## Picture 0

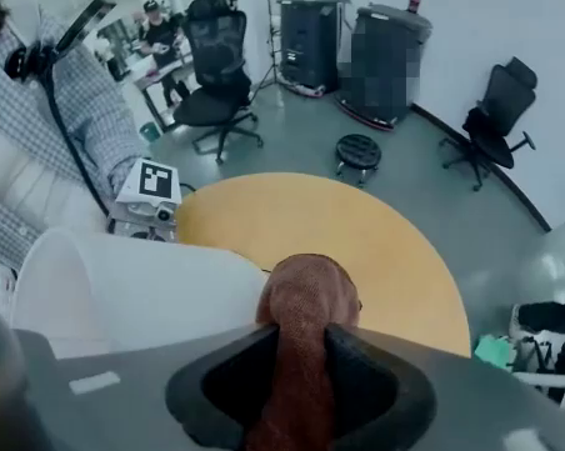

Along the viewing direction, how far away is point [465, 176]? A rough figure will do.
1.3 m
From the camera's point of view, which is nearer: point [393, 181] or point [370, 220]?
point [370, 220]
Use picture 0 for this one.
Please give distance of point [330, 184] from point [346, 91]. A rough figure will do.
1.6 m
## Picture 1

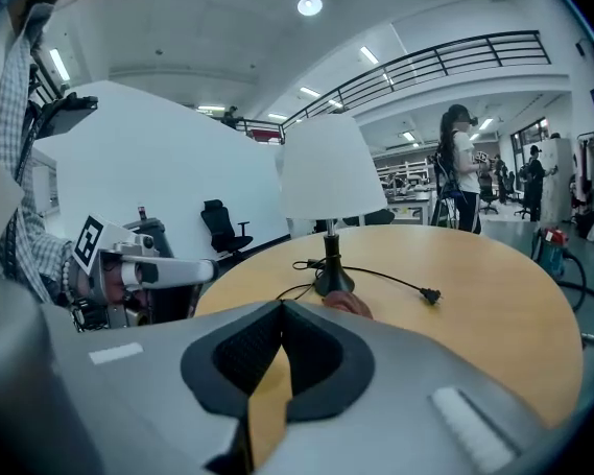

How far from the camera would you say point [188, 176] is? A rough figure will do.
1.9 m
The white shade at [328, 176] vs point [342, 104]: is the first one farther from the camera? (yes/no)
no
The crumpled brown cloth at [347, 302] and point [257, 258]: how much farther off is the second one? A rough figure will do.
0.4 m
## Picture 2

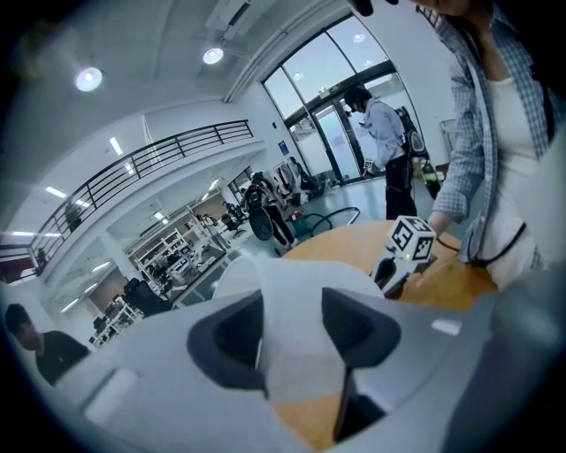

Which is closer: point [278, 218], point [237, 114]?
point [278, 218]
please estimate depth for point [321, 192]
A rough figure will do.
4.0 m
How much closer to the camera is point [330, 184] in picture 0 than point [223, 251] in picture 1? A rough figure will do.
1.6 m
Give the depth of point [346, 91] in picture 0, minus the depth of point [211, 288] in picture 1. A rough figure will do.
1.0 m
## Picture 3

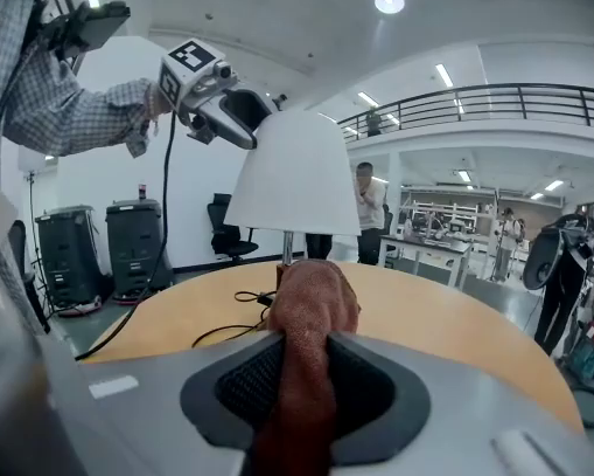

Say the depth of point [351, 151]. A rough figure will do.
4.0 m
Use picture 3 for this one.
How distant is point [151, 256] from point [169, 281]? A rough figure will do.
0.3 m
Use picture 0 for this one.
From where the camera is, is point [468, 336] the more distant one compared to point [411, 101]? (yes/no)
no
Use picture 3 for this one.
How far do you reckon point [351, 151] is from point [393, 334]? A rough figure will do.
4.5 m
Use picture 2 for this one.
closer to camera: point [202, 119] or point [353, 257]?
point [353, 257]
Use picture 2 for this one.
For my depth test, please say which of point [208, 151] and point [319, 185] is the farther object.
point [319, 185]
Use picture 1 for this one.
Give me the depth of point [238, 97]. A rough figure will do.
4.4 m
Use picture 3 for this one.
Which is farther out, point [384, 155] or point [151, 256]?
point [384, 155]
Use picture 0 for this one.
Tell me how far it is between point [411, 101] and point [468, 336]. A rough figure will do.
2.2 m
